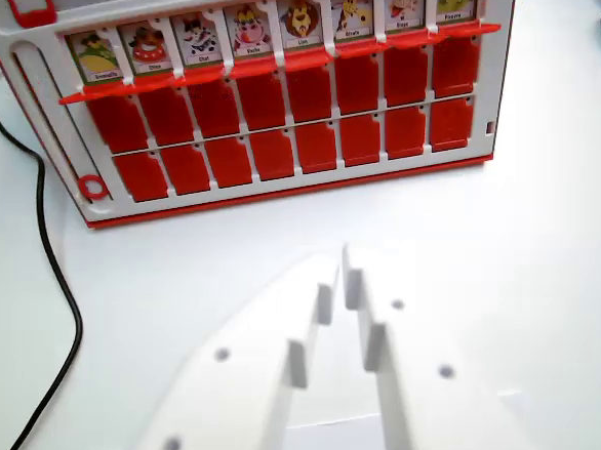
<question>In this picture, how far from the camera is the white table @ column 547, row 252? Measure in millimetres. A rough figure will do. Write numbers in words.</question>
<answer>two hundred forty-five millimetres</answer>
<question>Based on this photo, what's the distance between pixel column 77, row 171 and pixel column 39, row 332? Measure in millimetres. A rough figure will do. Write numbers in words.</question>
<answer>one hundred twenty-one millimetres</answer>
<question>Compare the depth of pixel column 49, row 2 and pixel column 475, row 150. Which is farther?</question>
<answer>pixel column 475, row 150</answer>
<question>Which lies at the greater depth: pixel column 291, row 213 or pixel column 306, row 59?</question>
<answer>pixel column 291, row 213</answer>
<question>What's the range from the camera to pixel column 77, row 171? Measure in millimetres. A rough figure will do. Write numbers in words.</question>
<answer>two hundred fifty millimetres</answer>
